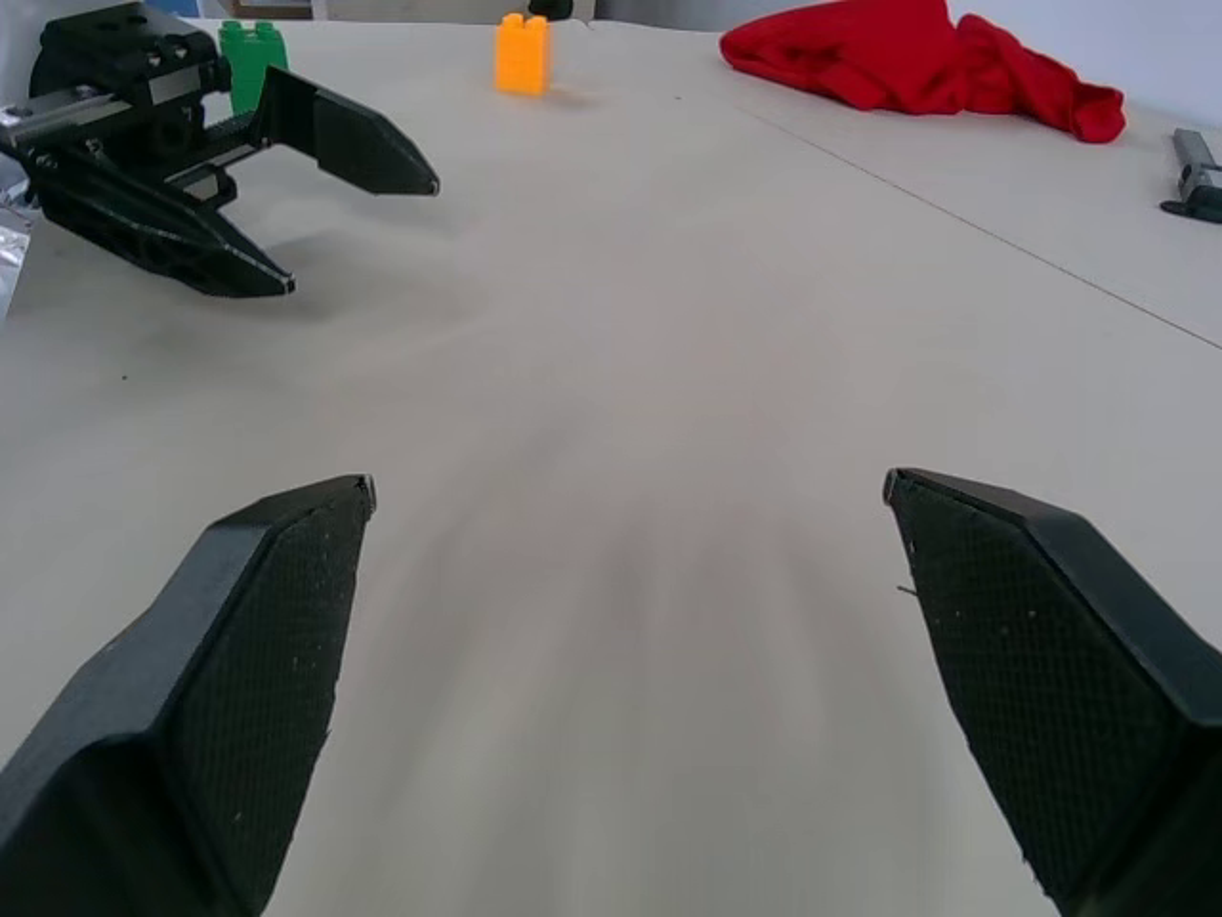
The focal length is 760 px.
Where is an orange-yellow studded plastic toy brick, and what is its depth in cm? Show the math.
Pixel: (524, 39)
Endpoints: (497, 54), (548, 54)
Span in the image = 548 - 497 = 51 px
Actual span ≈ 3.4 cm
Distance from the camera = focal length * actual span / span in the image = 760 * 3.4 / 51 = 50.7 cm
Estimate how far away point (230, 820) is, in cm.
6.2
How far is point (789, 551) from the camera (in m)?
0.171
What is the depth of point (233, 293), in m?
0.230
